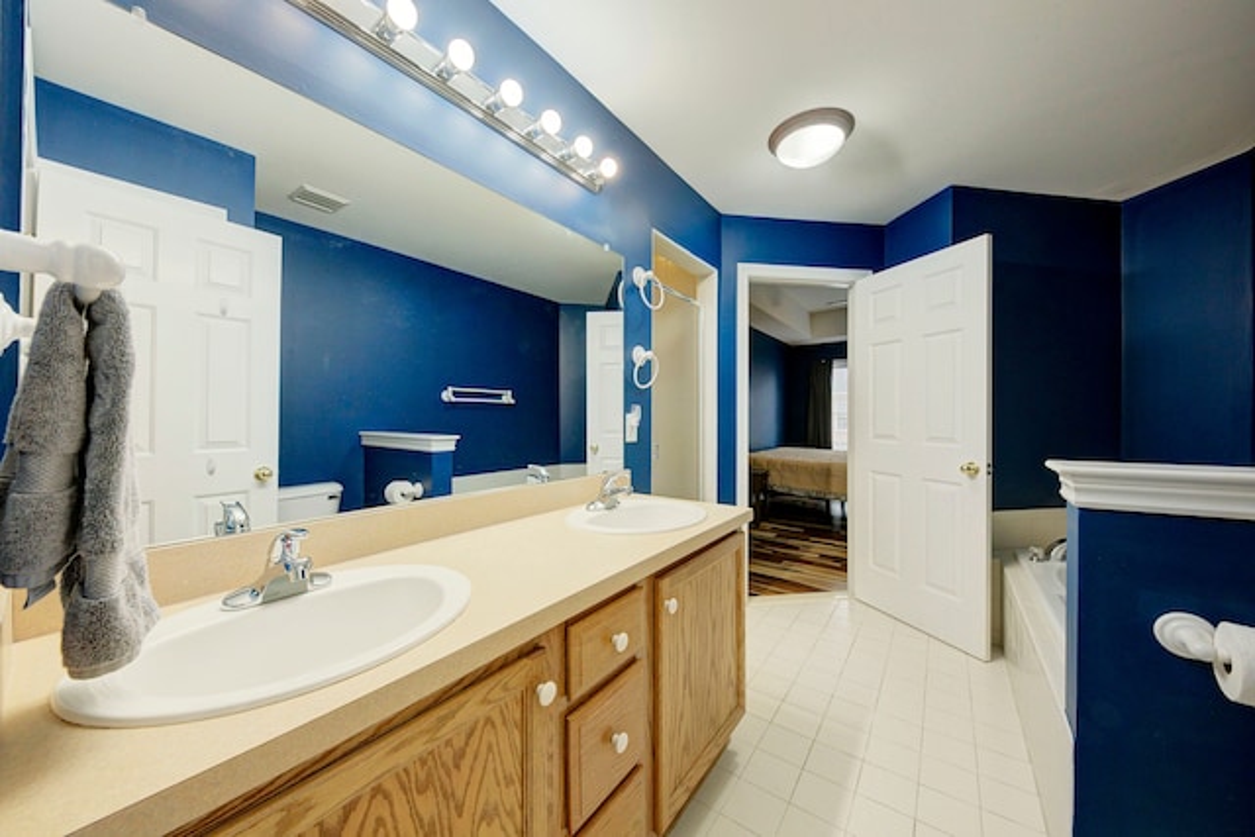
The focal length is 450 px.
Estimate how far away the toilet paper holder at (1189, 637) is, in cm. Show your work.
Opposite edges: (1152, 628), (1215, 642)
True size ≈ 12.9 cm
Size in pixels = sqrt((1215 - 1152)^2 + (642 - 628)^2) = 65 px
Depth = focal length * true size / size in pixels = 450 * 12.9 / 65 = 89.3 cm
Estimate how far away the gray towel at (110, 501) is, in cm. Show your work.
Opposite edges: (110, 289), (110, 672)
True size ≈ 35.2 cm
Size in pixels = 672 - 289 = 383 px
Depth = focal length * true size / size in pixels = 450 * 35.2 / 383 = 41.4 cm
